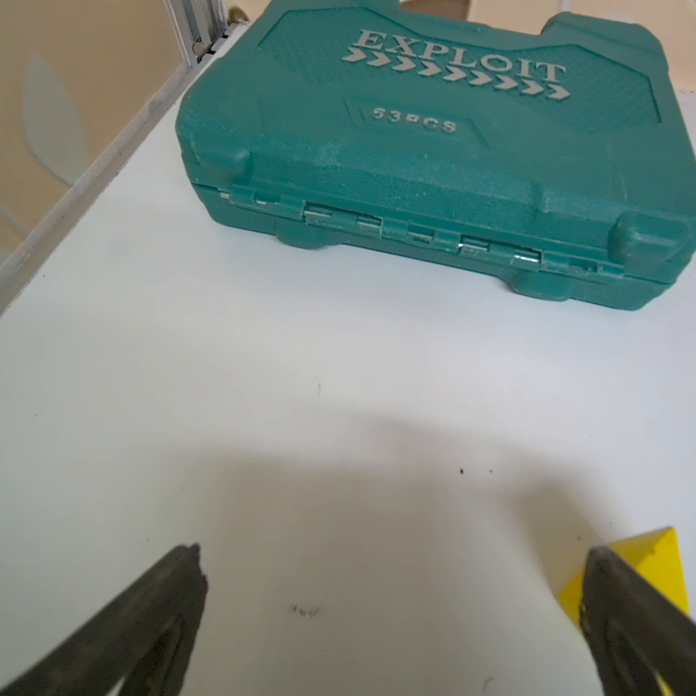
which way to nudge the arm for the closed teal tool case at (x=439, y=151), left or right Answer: right
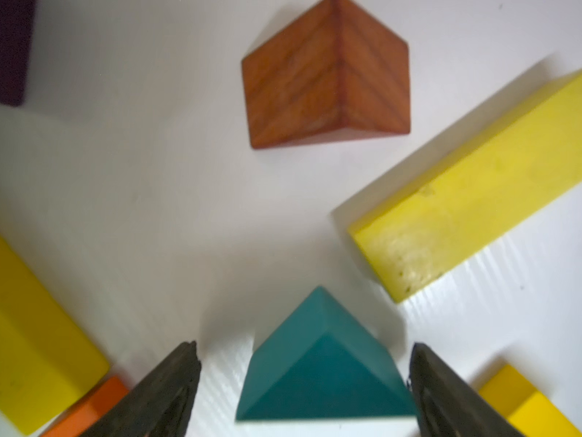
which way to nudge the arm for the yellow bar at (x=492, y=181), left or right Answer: right
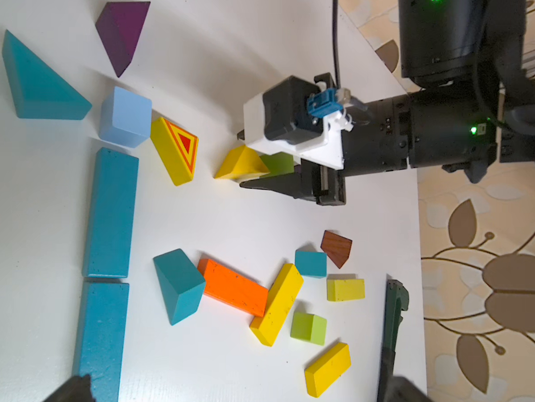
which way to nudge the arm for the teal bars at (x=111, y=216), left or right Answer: left
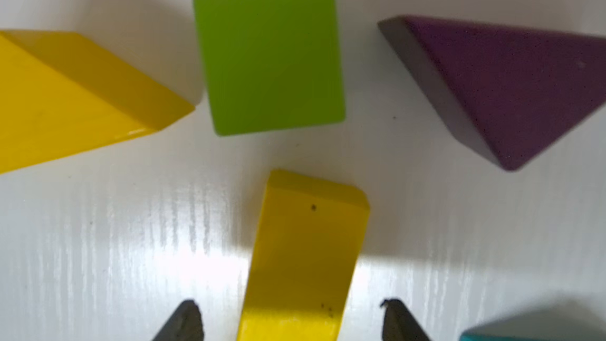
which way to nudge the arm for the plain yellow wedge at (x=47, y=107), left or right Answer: left
